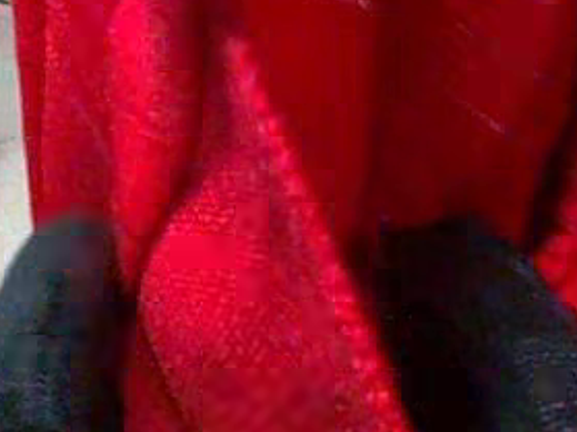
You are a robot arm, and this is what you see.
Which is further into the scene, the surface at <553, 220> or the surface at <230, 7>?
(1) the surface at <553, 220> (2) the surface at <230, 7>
(1)
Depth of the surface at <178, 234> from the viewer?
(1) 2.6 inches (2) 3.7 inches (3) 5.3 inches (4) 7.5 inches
(1)
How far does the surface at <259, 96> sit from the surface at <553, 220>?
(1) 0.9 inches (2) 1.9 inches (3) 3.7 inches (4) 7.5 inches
(2)
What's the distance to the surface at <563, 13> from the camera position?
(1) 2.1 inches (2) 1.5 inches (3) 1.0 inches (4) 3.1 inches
(4)
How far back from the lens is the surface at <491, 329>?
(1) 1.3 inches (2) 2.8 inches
(2)
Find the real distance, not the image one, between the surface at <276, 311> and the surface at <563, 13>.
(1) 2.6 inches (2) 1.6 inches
(2)
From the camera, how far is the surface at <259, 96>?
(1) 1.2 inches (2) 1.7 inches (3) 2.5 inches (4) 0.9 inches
(3)
